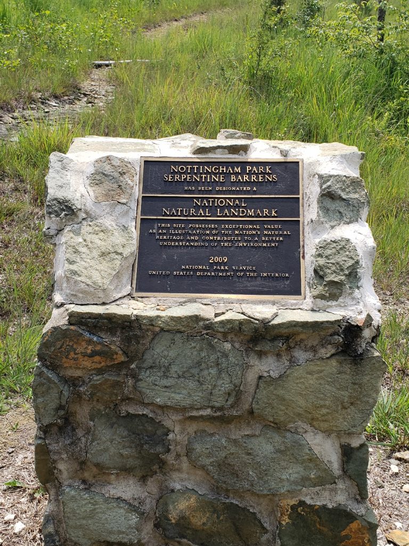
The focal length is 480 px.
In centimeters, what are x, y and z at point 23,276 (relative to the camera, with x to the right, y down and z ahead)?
(-151, 3, 406)

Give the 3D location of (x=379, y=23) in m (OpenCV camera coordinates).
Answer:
(2.15, -3.07, 5.96)

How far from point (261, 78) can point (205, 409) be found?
14.9 ft

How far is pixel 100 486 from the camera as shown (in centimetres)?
238

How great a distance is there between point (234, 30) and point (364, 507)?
740 centimetres

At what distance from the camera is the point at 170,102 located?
16.8 feet

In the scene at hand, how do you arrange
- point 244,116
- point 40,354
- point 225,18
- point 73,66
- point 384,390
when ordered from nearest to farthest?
point 40,354
point 384,390
point 244,116
point 73,66
point 225,18

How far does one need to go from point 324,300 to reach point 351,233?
1.21 feet

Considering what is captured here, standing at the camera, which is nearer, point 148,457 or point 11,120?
point 148,457

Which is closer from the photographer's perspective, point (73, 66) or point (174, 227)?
point (174, 227)

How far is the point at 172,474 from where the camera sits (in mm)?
2389

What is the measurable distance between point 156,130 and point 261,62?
180cm

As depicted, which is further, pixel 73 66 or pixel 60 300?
pixel 73 66

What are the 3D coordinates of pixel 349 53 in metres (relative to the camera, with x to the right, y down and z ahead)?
(1.82, -2.76, 6.09)

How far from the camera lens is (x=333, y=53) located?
6.09 m

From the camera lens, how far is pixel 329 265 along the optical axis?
226 cm

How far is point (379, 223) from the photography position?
4.51 meters

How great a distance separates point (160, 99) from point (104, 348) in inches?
145

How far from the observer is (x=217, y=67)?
6133mm

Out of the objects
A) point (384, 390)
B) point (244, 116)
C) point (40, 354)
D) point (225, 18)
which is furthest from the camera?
point (225, 18)

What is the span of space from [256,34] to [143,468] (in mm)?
5422

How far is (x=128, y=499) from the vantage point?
236 centimetres

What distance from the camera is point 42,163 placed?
472cm
